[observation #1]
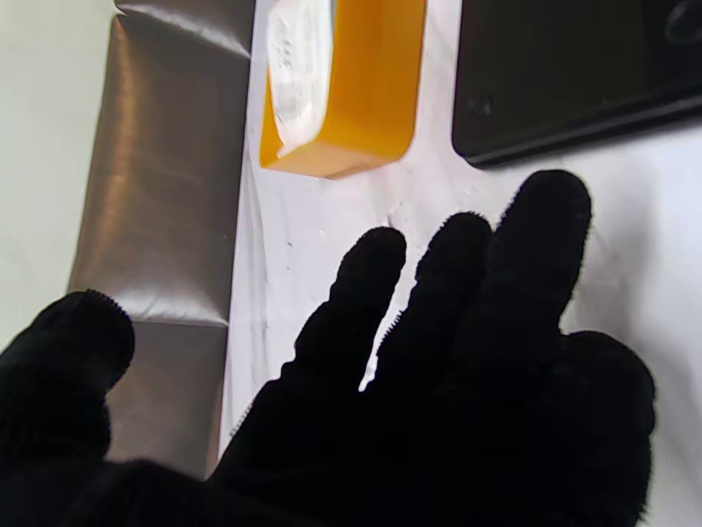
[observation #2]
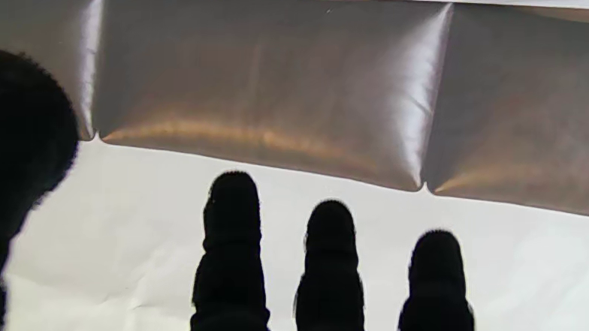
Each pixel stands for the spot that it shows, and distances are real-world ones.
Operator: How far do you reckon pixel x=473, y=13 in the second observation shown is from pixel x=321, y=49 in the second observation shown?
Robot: Around 6 inches, point to point.
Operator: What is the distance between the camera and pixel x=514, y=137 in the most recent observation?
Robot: It's about 16 inches away.
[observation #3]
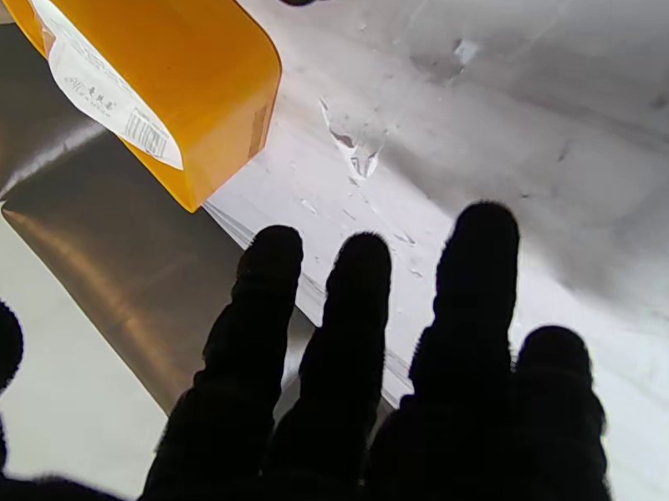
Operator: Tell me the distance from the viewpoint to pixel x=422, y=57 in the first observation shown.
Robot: Estimated at 9 inches.
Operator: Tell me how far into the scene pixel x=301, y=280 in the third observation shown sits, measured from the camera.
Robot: 17 inches.
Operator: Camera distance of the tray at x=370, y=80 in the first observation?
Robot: 8 inches.
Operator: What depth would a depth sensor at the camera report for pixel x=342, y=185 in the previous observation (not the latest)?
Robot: Approximately 17 inches.
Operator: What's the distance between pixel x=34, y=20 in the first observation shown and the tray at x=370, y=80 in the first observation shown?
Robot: Just about 18 inches.
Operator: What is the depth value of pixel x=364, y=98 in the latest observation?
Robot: 7 inches or so.
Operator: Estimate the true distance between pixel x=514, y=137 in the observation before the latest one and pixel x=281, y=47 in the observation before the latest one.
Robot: Roughly 10 inches.
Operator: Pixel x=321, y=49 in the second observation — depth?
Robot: Around 17 inches.
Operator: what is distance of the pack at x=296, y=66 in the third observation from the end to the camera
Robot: Maybe 10 inches.
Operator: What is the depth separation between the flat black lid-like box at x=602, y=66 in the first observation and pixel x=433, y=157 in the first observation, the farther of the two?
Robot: Looks like 4 inches.
